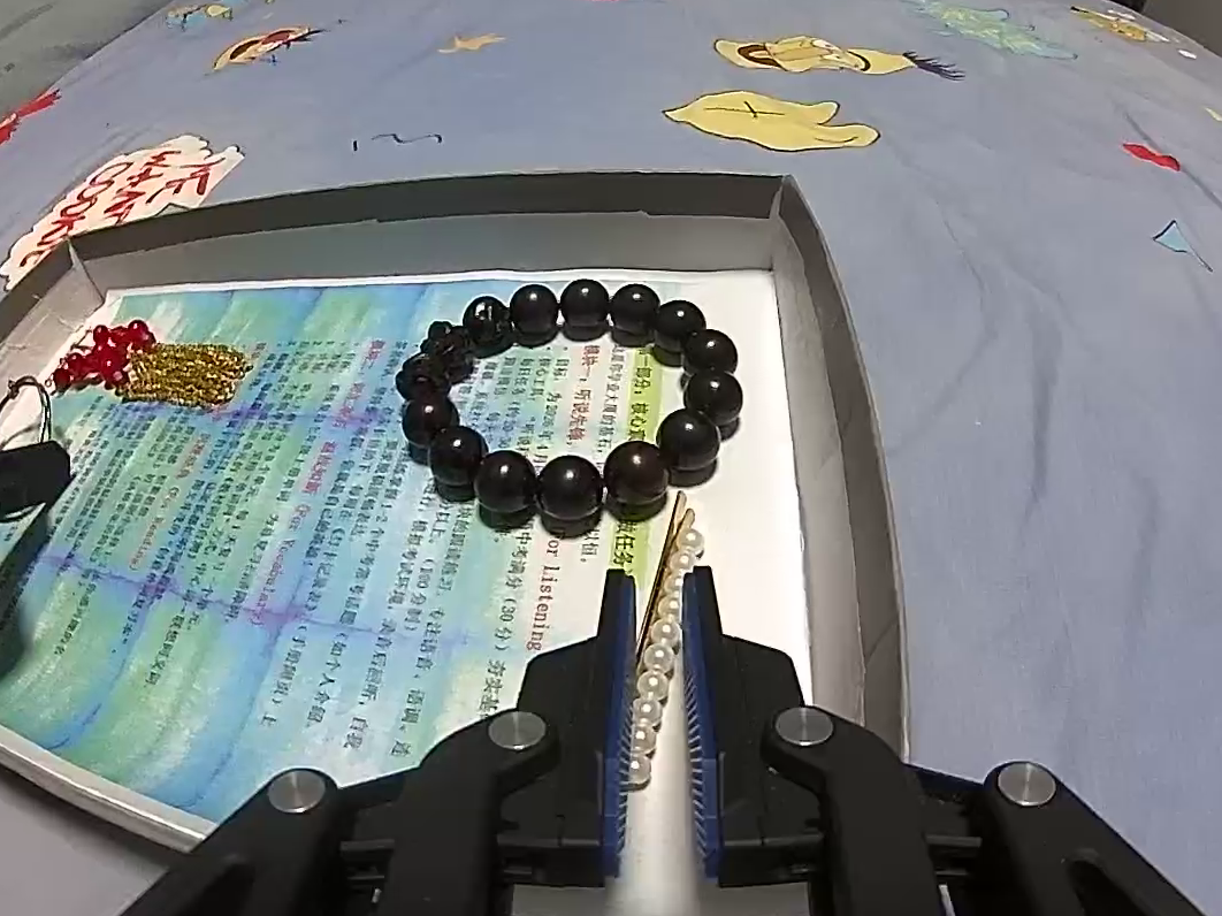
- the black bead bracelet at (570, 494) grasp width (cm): 8.3
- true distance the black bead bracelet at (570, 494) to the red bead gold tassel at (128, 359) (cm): 18.3
